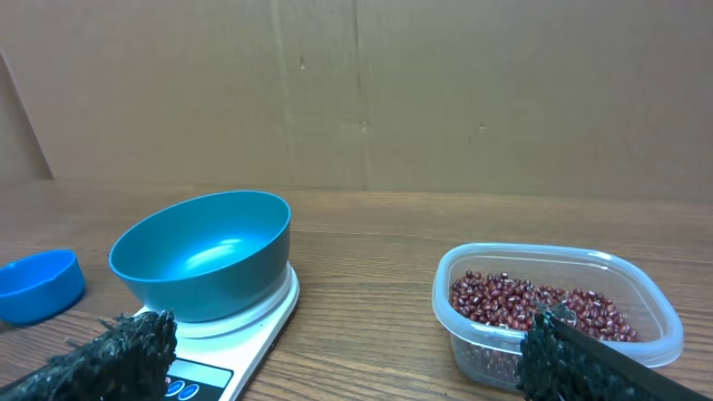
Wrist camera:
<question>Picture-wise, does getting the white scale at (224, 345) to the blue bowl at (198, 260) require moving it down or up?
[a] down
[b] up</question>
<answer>[b] up</answer>
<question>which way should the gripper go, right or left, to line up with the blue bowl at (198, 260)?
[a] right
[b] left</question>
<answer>[b] left</answer>
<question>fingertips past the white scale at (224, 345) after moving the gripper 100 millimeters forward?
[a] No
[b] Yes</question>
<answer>[a] No</answer>
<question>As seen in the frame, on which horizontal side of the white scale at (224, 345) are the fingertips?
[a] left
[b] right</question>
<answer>[b] right</answer>
